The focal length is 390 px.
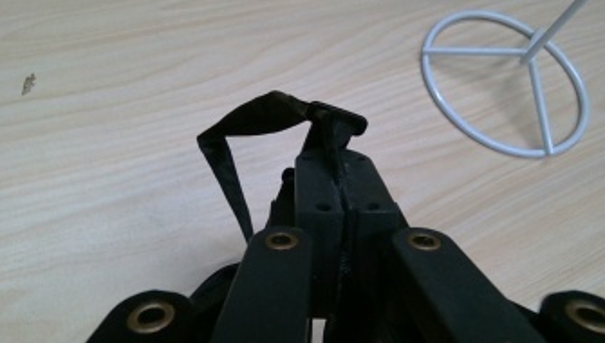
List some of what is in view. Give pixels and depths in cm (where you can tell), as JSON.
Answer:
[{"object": "thin white upright rod", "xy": [567, 11], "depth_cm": 24.3}, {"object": "small black clasp", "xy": [336, 121], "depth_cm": 11.9}, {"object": "thin black strap", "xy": [226, 159]}]

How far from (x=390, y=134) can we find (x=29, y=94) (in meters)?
0.228

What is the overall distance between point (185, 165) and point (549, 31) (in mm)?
251

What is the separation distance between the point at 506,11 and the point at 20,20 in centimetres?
37.8

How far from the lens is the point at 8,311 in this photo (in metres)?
0.185

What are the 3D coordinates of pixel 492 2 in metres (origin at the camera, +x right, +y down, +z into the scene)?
(0.168, -0.150, 0.350)

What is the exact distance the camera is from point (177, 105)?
251 millimetres

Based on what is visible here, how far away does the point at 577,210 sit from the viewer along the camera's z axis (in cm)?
26.6

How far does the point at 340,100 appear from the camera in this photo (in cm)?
27.4

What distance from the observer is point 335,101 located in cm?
27.2

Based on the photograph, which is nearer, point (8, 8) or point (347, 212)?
point (347, 212)

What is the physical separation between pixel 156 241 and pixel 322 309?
151mm

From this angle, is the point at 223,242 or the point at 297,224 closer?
the point at 297,224

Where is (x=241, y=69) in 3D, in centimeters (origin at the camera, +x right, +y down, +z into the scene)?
(-4.2, -7.0, 27.1)

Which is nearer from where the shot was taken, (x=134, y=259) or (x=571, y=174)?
(x=134, y=259)

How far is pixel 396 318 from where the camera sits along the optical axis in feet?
0.250

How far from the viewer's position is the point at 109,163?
0.227 metres

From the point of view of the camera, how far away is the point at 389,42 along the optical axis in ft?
1.004
